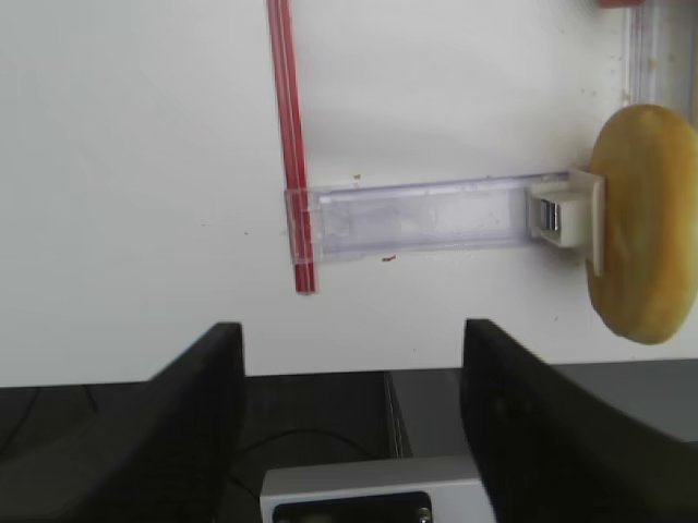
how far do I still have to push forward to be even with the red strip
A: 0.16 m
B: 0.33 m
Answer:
A
